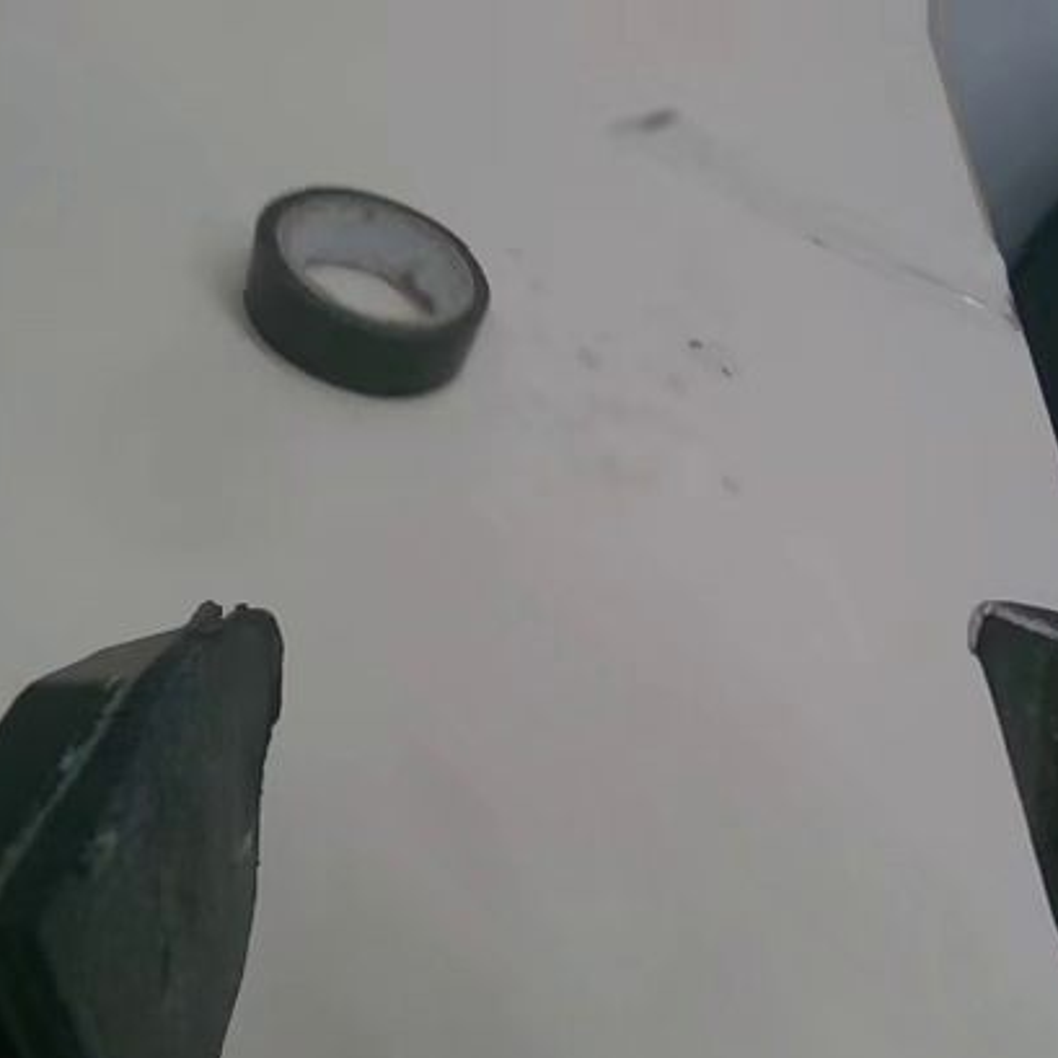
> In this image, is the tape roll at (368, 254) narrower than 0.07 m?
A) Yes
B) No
A
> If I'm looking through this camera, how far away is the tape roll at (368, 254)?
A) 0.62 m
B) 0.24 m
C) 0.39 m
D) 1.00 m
B
